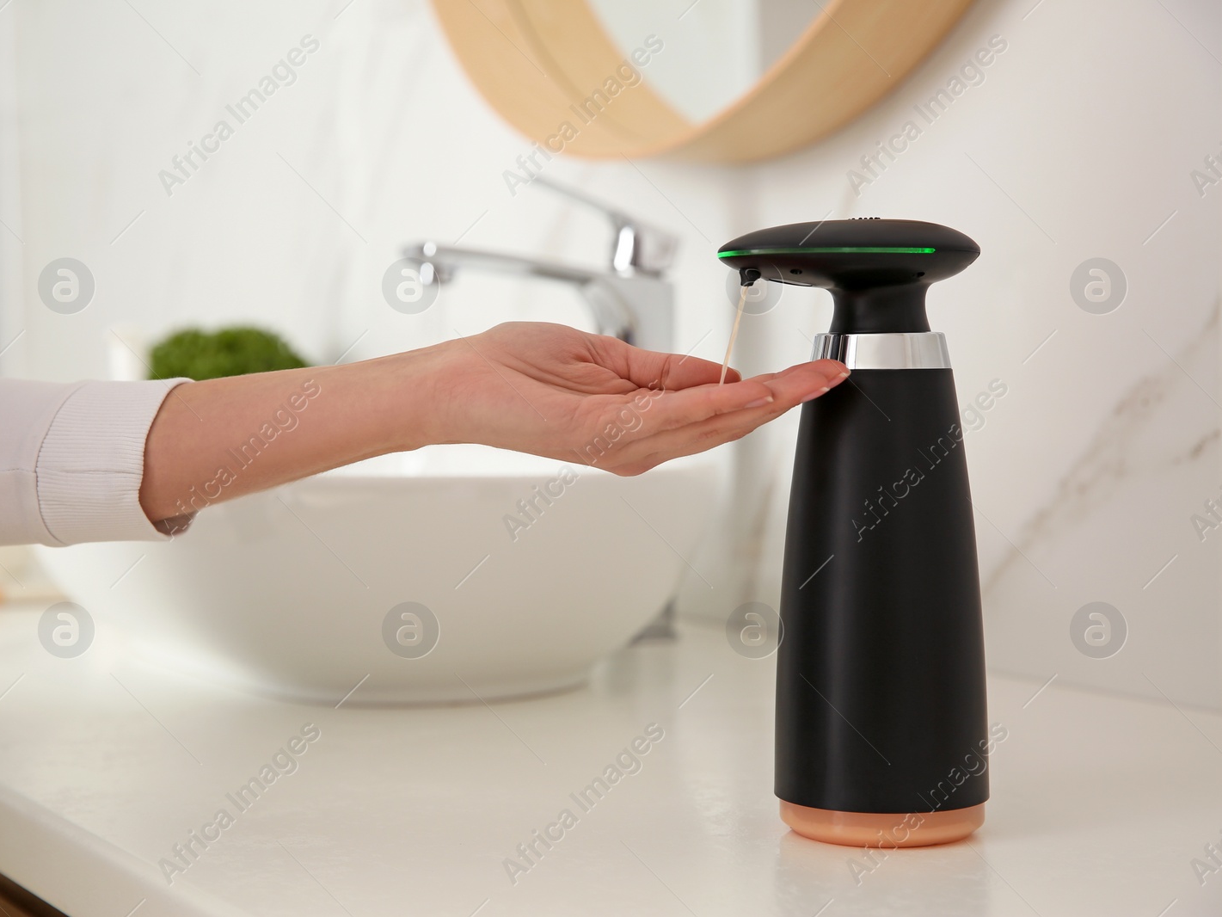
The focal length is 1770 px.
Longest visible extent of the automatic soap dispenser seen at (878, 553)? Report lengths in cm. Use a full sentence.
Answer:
The true length of the automatic soap dispenser seen at (878, 553), not its pixel size, is 25cm.
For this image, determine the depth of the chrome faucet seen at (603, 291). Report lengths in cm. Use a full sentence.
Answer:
The estimated depth of the chrome faucet seen at (603, 291) from the camera is 116cm.
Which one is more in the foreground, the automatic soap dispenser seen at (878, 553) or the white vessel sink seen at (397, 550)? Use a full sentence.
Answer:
The nearer to the camera, of the automatic soap dispenser seen at (878, 553) and the white vessel sink seen at (397, 550), is the automatic soap dispenser.
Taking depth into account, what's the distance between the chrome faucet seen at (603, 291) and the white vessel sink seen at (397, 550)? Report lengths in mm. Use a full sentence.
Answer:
The 3D distance between the chrome faucet seen at (603, 291) and the white vessel sink seen at (397, 550) comes to 289mm.
